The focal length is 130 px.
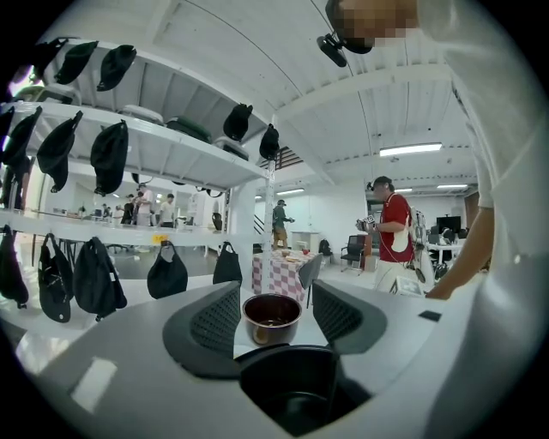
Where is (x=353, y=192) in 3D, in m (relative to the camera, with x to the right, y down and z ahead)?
(2.542, -0.797, 3.869)

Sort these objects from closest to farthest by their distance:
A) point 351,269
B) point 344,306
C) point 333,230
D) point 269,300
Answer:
point 344,306, point 269,300, point 351,269, point 333,230

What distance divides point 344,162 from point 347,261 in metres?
2.869

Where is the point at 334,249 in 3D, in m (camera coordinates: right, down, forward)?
(1.940, 1.086, 4.034)

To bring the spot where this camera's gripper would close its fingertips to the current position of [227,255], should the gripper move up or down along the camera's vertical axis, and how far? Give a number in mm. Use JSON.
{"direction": "down", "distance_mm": 119}

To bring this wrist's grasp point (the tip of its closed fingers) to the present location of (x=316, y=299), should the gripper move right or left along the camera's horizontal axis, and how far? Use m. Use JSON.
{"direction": "right", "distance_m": 0.022}

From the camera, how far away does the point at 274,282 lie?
118.2 centimetres

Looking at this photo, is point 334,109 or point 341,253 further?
point 341,253

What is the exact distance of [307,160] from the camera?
281.2cm

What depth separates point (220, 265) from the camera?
529 mm

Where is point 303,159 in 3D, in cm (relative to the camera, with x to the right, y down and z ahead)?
(60.5, -131.8, 278.2)

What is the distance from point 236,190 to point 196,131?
0.627 meters

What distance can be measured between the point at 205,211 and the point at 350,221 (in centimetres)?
488.5

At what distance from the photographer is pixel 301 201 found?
4.922 m

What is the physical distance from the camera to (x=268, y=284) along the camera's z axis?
2.645 ft

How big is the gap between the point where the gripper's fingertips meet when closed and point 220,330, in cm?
6.8

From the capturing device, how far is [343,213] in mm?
4007

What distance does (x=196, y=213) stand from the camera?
4258mm

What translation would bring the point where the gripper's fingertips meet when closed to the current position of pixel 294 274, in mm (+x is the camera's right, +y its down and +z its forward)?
(148, 453, 951)

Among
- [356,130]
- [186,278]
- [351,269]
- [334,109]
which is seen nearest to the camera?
[186,278]

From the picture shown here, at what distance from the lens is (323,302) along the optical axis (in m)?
0.075

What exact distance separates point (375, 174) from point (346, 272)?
3.053 m

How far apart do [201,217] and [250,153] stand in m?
4.011

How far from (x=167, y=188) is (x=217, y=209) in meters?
2.725

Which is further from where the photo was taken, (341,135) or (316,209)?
(316,209)

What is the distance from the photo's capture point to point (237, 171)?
30.82 inches

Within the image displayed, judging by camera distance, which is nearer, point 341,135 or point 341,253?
point 341,135
